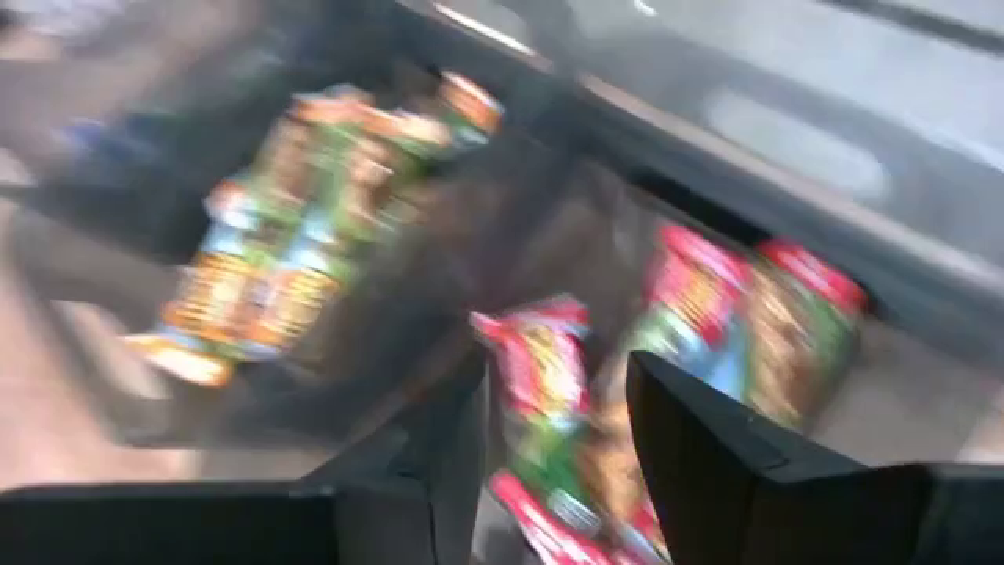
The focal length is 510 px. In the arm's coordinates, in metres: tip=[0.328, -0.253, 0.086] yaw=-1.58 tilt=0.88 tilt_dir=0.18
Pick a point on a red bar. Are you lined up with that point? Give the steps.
Red bar: at (540, 385)
Going straight down, the gripper lands at: (589, 443)
Error right in the picture: about -0.015 m
Error up in the picture: about 0.020 m
Picture right, in the arm's axes = (cos(yaw), sin(yaw)) = (cos(-1.58), sin(-1.58)) = (-0.009, -1.000)
Picture up, in the arm's axes = (-sin(yaw), cos(yaw)) = (1.000, -0.009)
Move = error right * picture right + error up * picture up = -0.015 * (-0.009, -1.000) + 0.020 * (1.000, -0.009) = (0.020, 0.015) m
New position = tip + move = (0.328, -0.253) + (0.020, 0.015) = (0.348, -0.238) m
Distance to move = sqrt(0.020^2 + 0.015^2) = 0.025 m
Lined up (within 0.02 m)? 0.025 >= 0.02, so no
